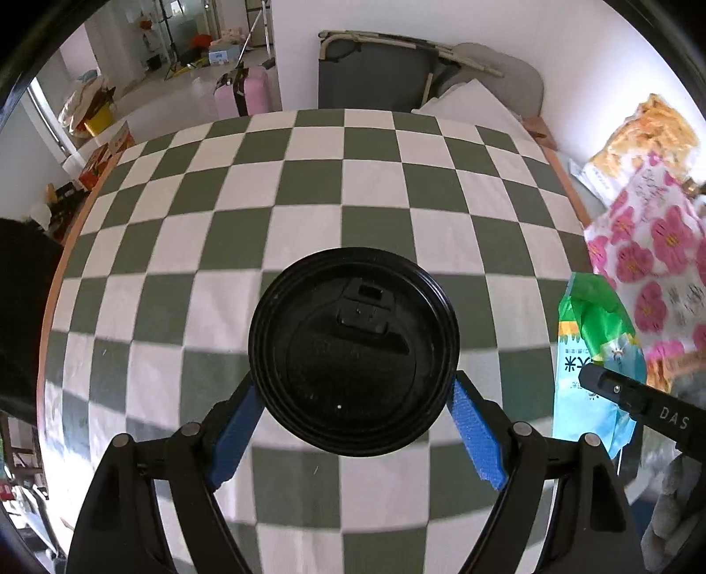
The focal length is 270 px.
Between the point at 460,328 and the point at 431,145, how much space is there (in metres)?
0.273

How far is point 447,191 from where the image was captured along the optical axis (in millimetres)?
306

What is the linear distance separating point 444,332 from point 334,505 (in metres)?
0.183

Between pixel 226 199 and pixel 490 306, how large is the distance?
0.321 metres

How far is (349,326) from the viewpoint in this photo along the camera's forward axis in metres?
0.111

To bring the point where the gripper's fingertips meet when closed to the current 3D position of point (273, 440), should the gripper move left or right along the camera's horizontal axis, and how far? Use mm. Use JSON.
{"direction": "left", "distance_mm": 67}

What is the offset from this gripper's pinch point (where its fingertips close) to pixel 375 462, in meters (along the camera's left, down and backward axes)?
(-0.018, 0.102, -0.064)

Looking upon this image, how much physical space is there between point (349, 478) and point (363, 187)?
0.986 feet

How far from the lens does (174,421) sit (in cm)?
19.2

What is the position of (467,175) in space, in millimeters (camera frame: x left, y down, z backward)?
(-157, -172, -323)

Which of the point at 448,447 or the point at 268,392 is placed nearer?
the point at 268,392

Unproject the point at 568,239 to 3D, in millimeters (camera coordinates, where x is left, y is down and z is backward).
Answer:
(-324, -90, -304)

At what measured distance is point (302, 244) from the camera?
0.263m

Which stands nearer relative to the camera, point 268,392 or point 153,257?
point 268,392

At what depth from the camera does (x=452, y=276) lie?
26.1 centimetres

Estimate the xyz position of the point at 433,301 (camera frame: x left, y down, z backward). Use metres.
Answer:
(-0.034, 0.001, -0.112)

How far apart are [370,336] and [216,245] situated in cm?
22.6

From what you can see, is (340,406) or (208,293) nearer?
(340,406)

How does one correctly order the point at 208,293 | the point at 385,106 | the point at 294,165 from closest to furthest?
the point at 208,293 → the point at 294,165 → the point at 385,106

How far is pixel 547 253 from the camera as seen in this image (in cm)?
28.8

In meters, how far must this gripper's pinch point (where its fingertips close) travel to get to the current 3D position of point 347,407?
0.029

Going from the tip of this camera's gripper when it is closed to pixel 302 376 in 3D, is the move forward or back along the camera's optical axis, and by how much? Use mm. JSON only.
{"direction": "back", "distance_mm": 24}

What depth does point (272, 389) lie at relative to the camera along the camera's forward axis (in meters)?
0.102

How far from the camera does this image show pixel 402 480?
0.189m

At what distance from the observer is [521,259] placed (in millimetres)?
278

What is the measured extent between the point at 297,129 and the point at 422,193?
210 mm

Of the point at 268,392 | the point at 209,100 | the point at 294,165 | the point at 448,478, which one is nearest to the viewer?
the point at 268,392
